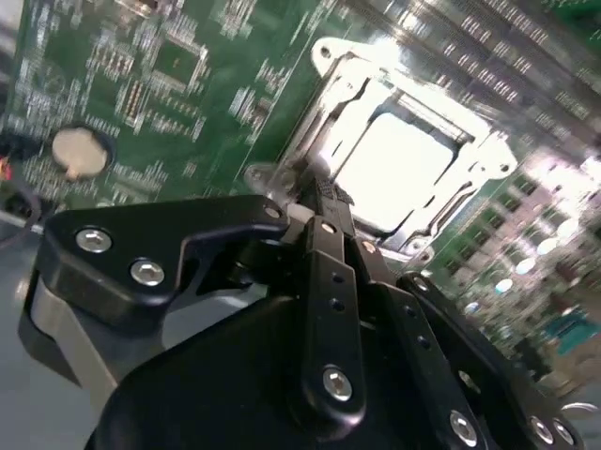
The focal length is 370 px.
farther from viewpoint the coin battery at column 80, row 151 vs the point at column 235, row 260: the coin battery at column 80, row 151
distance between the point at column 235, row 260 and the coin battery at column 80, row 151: 9 centimetres
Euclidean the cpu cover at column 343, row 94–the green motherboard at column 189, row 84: 6 centimetres
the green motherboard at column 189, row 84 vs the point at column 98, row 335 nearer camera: the point at column 98, row 335
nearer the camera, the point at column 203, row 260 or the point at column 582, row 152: the point at column 203, row 260
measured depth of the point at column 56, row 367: 8 centimetres
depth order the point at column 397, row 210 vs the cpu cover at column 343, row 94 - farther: the point at column 397, row 210
